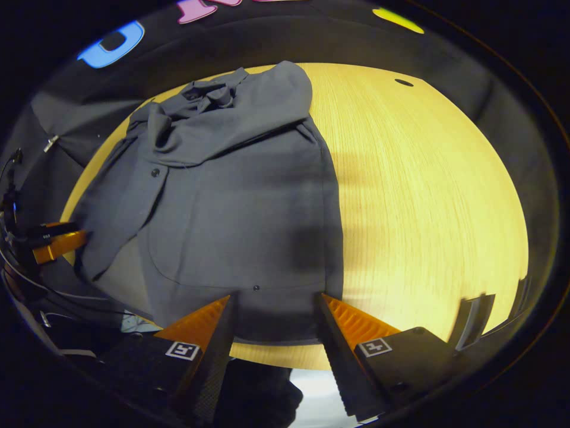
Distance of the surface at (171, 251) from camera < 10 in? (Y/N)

Y

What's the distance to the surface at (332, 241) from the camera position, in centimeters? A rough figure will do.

16 cm

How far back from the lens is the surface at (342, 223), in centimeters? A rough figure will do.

18 cm

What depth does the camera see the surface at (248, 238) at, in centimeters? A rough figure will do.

18 cm

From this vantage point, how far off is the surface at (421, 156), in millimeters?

205 mm

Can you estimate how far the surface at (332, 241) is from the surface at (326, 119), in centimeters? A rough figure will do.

21 cm

